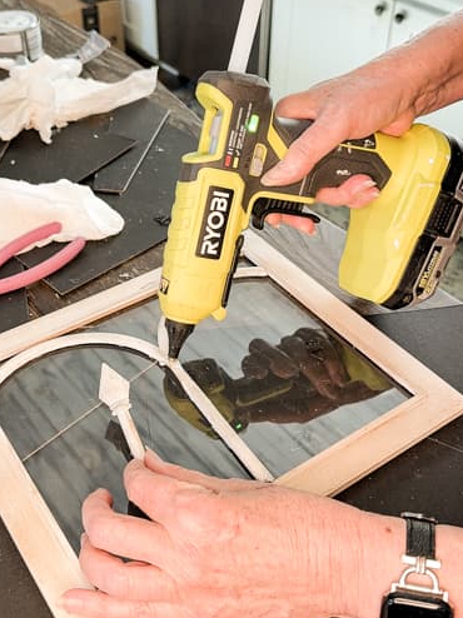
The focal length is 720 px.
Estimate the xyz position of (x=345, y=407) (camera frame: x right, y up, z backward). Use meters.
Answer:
(0.12, -0.10, -0.75)

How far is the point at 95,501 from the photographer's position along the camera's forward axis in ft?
1.98

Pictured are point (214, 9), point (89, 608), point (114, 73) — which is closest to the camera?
point (89, 608)

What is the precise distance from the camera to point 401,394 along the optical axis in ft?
2.50

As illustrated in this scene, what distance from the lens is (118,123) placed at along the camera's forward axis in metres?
1.14

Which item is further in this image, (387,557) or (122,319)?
(122,319)

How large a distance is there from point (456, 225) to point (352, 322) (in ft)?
0.51

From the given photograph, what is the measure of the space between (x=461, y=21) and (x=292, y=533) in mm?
665

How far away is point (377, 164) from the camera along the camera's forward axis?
793mm

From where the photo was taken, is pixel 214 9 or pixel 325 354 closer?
pixel 325 354

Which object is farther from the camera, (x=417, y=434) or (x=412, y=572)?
(x=417, y=434)

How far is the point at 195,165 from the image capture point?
703mm

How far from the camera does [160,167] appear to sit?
105cm

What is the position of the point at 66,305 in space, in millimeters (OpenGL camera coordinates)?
(-196, 4, -848)

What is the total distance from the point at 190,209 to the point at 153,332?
178 mm

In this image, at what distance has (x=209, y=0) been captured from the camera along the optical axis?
2425 millimetres

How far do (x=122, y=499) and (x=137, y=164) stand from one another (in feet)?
1.81

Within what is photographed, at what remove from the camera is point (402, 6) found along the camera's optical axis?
6.07 feet

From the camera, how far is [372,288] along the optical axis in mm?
822

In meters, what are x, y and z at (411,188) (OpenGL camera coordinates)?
(0.19, 0.13, -0.78)

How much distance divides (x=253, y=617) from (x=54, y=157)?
2.43 feet

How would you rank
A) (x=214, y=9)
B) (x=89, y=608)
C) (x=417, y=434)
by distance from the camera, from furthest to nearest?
(x=214, y=9) > (x=417, y=434) > (x=89, y=608)

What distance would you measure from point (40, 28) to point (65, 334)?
794mm
